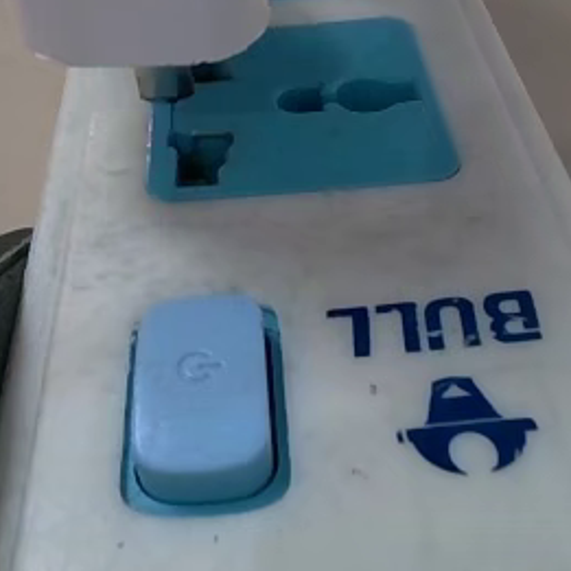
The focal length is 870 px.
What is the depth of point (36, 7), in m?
0.07
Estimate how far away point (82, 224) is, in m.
0.09
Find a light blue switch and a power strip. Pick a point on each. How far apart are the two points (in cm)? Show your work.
Light blue switch: at (197, 399), depth ~ 6.6 cm
Power strip: at (346, 294), depth ~ 7.5 cm
Gap across the image ~ 1.4 cm
Depth gap = 7.5 - 6.6 = 0.9 cm
Straight-line distance = sqrt(gap across the image**2 + depth gap**2) = sqrt(1.4**2 + 0.9**2) = 1.7 cm
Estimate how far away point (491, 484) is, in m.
0.06
